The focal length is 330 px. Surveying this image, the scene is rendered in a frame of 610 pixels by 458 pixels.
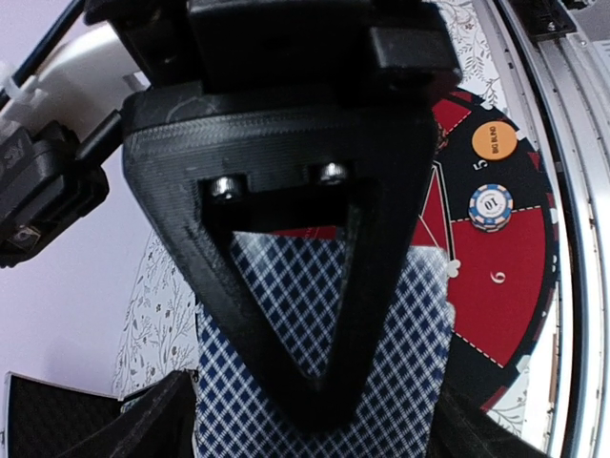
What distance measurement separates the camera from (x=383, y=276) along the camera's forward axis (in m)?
0.067

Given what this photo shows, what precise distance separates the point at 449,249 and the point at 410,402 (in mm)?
231

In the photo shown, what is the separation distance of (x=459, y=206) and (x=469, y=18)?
0.318 meters

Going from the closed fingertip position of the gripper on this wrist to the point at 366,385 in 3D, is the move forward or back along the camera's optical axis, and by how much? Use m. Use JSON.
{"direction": "back", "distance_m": 0.019}

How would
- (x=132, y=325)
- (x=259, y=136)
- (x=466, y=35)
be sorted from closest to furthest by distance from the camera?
(x=259, y=136), (x=466, y=35), (x=132, y=325)

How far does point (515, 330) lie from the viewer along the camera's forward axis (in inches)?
8.35

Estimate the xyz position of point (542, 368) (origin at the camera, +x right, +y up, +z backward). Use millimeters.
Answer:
(189, -113, -190)

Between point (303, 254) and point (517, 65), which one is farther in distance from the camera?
point (517, 65)

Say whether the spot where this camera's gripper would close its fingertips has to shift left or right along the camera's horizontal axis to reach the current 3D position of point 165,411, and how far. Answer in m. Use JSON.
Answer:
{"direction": "left", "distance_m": 0.037}

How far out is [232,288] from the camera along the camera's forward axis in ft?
0.212

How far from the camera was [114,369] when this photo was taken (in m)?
0.568

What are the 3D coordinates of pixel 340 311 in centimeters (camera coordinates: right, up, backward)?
(0.8, -1.9, -6.9)

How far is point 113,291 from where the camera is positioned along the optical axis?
604 millimetres

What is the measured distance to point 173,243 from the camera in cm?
6.1

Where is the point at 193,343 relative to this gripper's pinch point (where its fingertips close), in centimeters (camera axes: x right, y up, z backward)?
(-16.1, -12.3, -34.6)

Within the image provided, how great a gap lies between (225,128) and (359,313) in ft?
0.153

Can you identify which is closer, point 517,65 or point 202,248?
point 202,248

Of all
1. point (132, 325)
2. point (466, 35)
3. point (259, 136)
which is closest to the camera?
point (259, 136)

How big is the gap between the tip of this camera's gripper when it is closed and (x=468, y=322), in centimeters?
20.3

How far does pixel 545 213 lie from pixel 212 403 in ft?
0.946

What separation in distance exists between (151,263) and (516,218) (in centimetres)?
63.6

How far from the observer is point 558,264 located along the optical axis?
0.682 ft

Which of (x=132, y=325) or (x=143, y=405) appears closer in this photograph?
(x=143, y=405)

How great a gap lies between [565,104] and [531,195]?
12.0 centimetres

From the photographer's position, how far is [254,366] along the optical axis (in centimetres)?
6.8

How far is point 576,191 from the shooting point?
0.218 meters

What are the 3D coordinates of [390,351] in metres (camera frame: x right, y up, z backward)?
(0.022, -0.032, -0.076)
